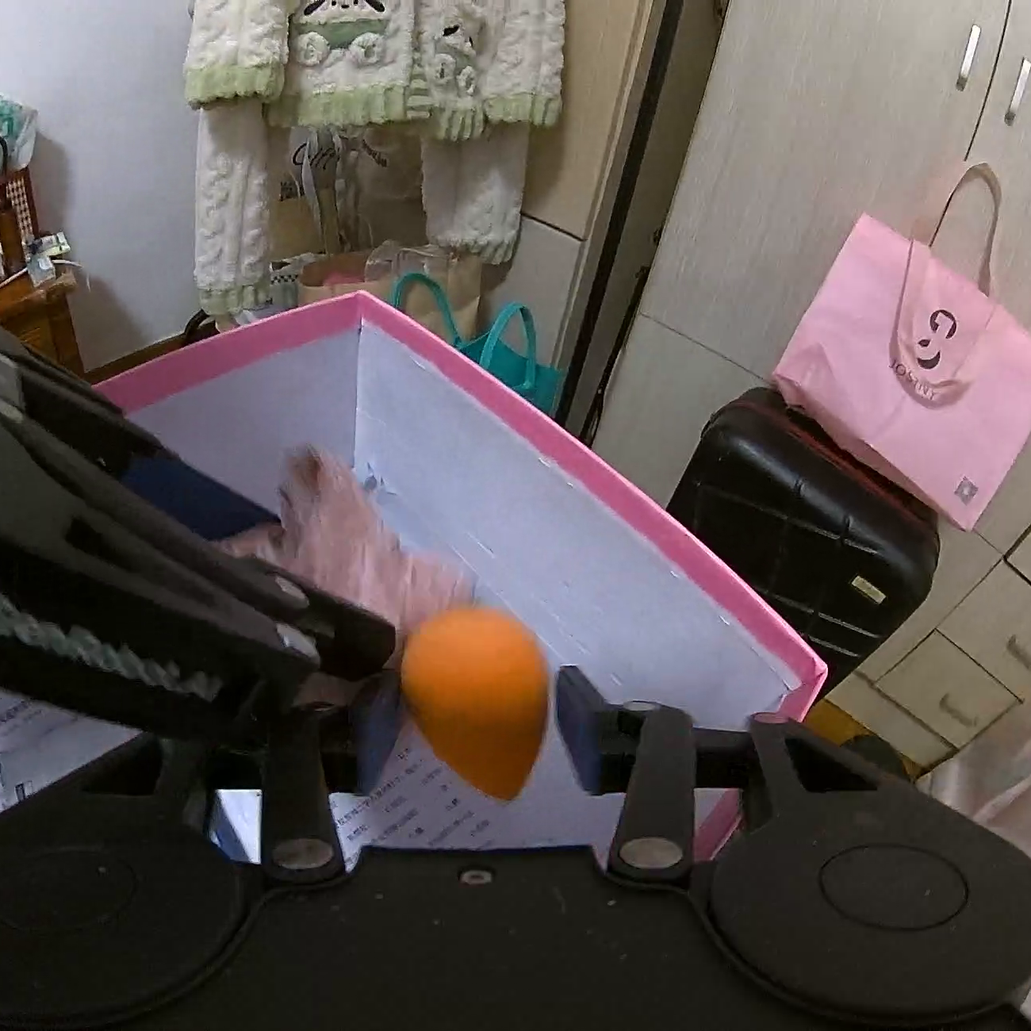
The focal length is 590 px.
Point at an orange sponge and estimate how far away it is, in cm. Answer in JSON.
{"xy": [473, 667], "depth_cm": 13.0}
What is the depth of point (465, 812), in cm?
20.1
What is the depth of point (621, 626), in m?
0.185
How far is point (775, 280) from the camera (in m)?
0.670
